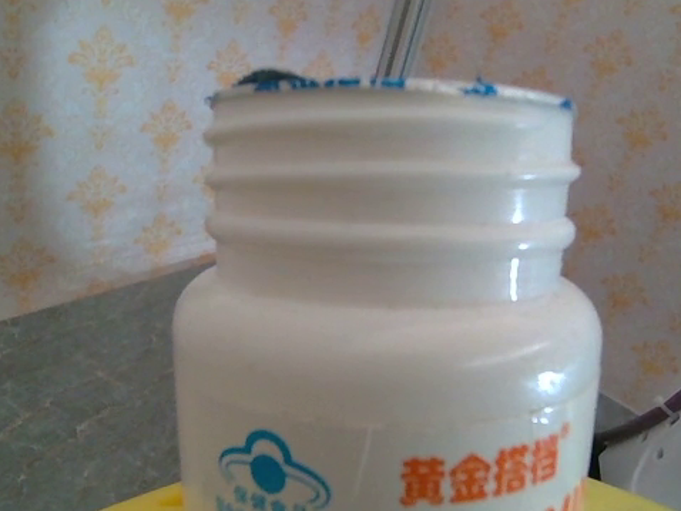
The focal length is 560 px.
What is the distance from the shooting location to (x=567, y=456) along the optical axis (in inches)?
2.32

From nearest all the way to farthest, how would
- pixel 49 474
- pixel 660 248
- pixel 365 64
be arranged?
1. pixel 49 474
2. pixel 660 248
3. pixel 365 64

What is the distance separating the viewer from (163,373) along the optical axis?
499 millimetres

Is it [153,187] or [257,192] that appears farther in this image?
[153,187]

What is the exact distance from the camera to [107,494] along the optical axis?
0.382 meters

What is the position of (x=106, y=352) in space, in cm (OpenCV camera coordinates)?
(-20.8, 8.6, 50.5)

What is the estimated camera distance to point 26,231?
0.518 m

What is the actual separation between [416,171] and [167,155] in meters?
0.585

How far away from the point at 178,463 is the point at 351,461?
1.339ft

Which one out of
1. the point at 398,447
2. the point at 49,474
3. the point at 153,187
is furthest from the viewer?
the point at 153,187

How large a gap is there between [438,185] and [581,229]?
70.9 centimetres

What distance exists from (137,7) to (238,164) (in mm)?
515

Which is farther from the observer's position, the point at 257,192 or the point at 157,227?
the point at 157,227

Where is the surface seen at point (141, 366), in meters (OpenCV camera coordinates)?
(-0.175, 0.098, 0.500)

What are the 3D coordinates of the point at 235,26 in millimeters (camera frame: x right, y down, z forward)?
(-106, -234, 594)

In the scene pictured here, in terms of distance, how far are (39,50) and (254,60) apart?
8.99 inches

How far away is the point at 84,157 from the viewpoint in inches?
20.86

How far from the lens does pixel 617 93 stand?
0.644 meters

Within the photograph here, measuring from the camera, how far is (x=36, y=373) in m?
0.463

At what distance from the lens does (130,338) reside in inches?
20.86

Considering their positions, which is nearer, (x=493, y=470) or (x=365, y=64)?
(x=493, y=470)

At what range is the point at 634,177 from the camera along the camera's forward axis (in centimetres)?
64.9

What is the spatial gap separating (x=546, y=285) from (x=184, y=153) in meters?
0.597
